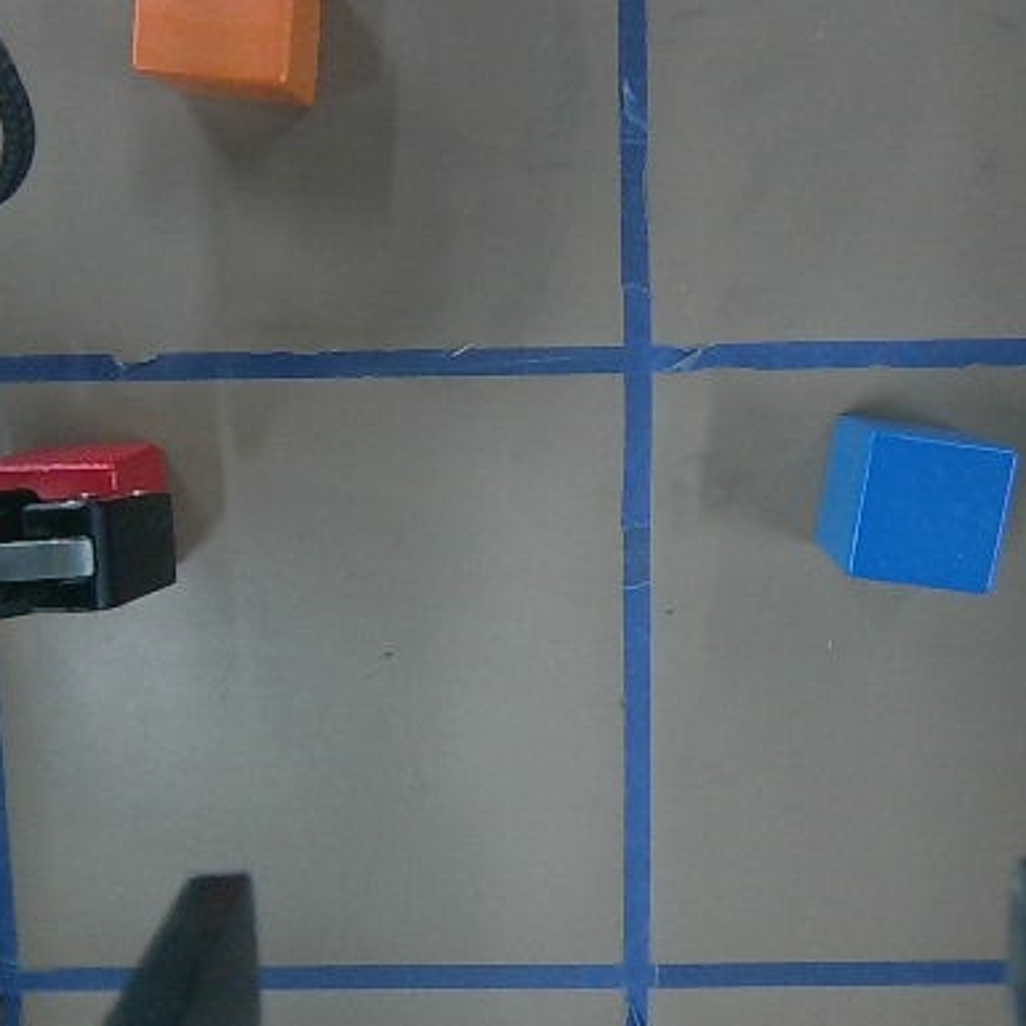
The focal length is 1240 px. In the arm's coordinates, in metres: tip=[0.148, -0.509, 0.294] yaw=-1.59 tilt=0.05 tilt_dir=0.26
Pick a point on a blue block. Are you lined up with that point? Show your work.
Blue block: at (915, 494)
Spot straight below the gripper: (578, 550)
Gap right in the image: about 0.108 m
Gap up in the image: about 0.024 m
Image right, in the arm's axes = (cos(yaw), sin(yaw)) = (cos(-1.59), sin(-1.59)) = (-0.019, -1.000)
Image up, in the arm's axes = (-sin(yaw), cos(yaw)) = (1.000, -0.019)
Move = gap right * image right + gap up * image up = 0.108 * (-0.019, -1.000) + 0.024 * (1.000, -0.019) = (0.022, -0.108) m
Target = tip + move = (0.148, -0.509) + (0.022, -0.108) = (0.170, -0.617) m
Distance to move = sqrt(0.022^2 + (-0.108)^2) = 0.110 m
Lined up (within 0.02 m)? 0.110 >= 0.02, so no
